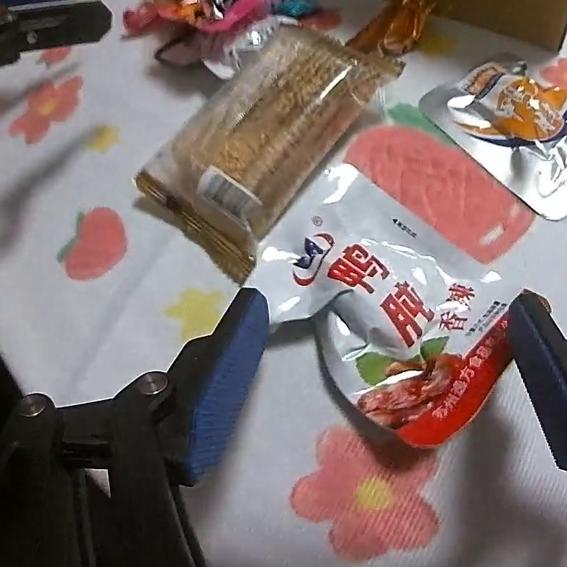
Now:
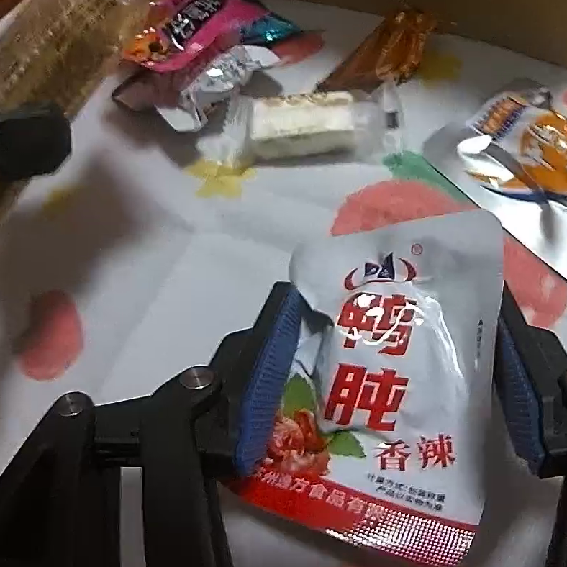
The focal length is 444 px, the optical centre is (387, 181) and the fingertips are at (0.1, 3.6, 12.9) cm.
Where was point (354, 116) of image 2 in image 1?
[363, 76]
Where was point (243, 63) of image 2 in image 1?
[275, 29]
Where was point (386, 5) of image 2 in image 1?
out of view
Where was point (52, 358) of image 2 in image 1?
[95, 262]
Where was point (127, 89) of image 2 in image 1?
[170, 49]
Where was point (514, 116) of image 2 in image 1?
[494, 80]
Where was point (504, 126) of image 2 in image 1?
[485, 87]
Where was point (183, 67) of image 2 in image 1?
[225, 30]
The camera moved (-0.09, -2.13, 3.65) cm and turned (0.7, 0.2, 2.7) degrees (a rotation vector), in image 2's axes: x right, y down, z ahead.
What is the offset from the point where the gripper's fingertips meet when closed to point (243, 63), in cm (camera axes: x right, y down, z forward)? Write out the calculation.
Match in image 1: (275, 29)
Lens distortion: noticeable, but triangulation still works here
With the camera's turn undone = (275, 29) rotated by (-0.7, -0.2, -2.7) degrees = (267, 40)
Parallax in x = 267 - 243 = 24 px
Pixels from centre = 267 - 387 = -120 px
Depth = (focal length * move right - pixels from centre * move ahead) / parallax = (444 * (-0.09) - (-120) * 3.65) / 24 = (-39.96 - (-438)) / 24 = 398.04 / 24 = 16.6 cm
Right of the camera ~ -5.7 cm
Down from the camera ~ -4.7 cm
Offset = (right, down, depth) - fingertips = (-5.7, -4.7, 16.6) - (0.1, 3.6, 12.9) = (-5.8, -8.3, 3.7) cm
Between the fingers? no
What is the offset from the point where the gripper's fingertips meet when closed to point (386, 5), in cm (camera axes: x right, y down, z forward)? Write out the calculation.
Match in image 1: out of view, so can't triangulate
Estimated depth ~ 21.0 cm
Right of the camera ~ 0.0 cm
Down from the camera ~ -8.8 cm
Offset = (right, down, depth) - fingertips = (0.0, -8.8, 21.0) - (0.1, 3.6, 12.9) = (-0.1, -12.4, 8.1) cm
Between the fingers? no
